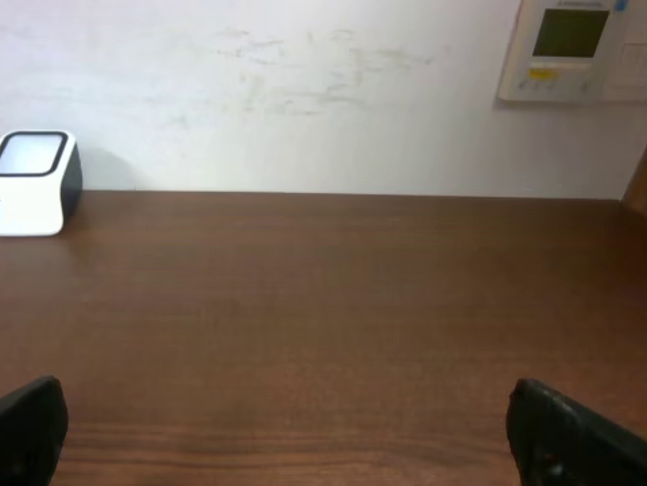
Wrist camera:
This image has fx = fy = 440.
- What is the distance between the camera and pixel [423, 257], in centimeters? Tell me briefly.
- The estimated depth of pixel [423, 257] from the camera is 50.6 cm.
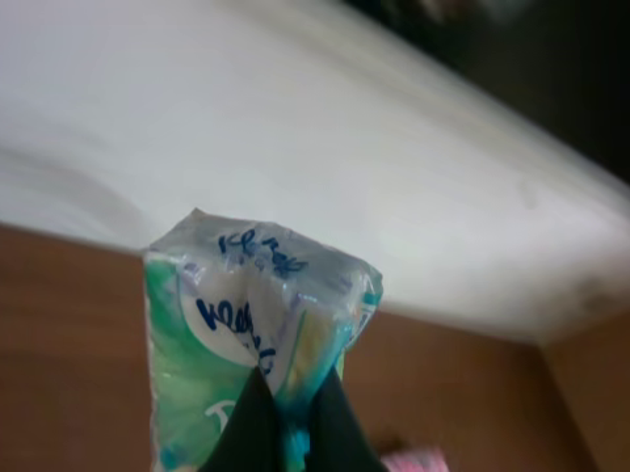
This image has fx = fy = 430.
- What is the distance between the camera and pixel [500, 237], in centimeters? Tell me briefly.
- The estimated depth of pixel [500, 237] from the camera is 67.6 cm.
